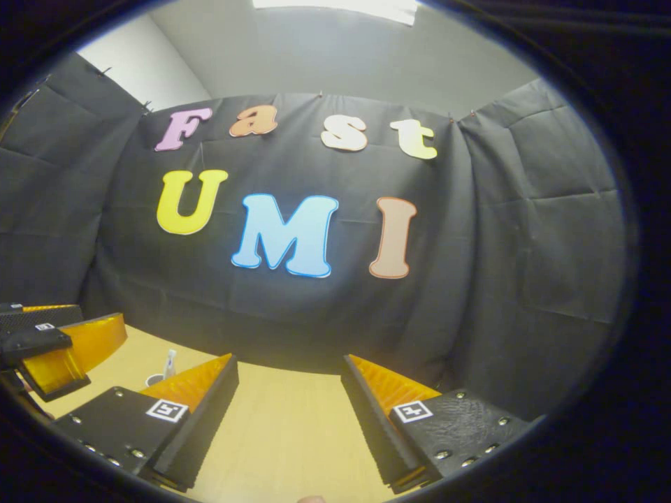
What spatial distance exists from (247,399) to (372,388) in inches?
20.39

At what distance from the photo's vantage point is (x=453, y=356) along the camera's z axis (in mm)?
717

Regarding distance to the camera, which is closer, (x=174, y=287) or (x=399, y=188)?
(x=174, y=287)

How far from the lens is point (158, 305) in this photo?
664mm

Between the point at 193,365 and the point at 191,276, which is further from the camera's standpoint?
the point at 191,276

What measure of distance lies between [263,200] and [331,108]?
693 mm

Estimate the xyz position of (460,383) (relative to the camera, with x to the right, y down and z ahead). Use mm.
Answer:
(502, 535, 605)

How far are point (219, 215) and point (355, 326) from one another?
68.3 centimetres

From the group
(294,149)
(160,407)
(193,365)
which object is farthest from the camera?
(294,149)

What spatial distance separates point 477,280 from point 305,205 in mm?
733

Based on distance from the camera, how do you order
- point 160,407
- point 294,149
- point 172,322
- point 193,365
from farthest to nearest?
point 294,149 > point 172,322 > point 193,365 > point 160,407

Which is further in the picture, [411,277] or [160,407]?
[411,277]

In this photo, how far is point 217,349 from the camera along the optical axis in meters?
0.67

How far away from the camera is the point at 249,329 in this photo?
0.70m

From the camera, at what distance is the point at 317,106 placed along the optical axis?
93.6cm

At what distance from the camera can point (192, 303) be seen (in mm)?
690

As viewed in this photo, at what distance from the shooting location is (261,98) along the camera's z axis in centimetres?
92.1

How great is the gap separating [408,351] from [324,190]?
2.468 ft

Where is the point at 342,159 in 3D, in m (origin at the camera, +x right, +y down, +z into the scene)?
(0.044, -0.427, 0.861)

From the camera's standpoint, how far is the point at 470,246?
80.6cm

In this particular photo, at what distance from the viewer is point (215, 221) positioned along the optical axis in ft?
2.48

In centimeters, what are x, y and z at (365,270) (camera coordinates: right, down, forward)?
(10.5, 7.0, 76.4)

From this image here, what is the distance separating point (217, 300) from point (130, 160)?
3.450 feet
